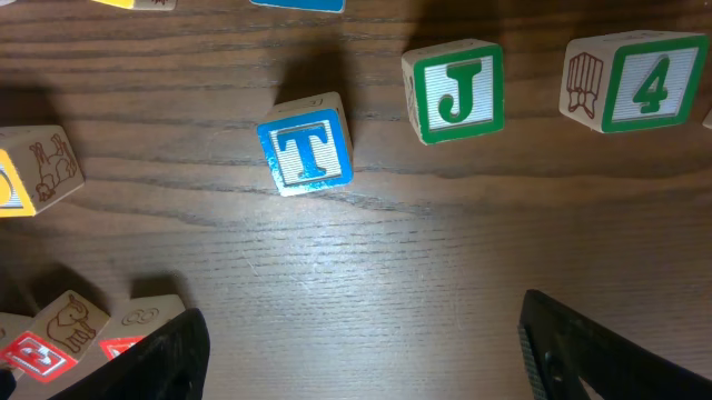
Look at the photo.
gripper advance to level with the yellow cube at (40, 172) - 65 millimetres.
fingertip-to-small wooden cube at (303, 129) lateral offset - Left: 18 millimetres.
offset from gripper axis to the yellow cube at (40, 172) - Left: 129 millimetres; up: 20 millimetres.
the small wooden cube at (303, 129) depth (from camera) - 129 millimetres.
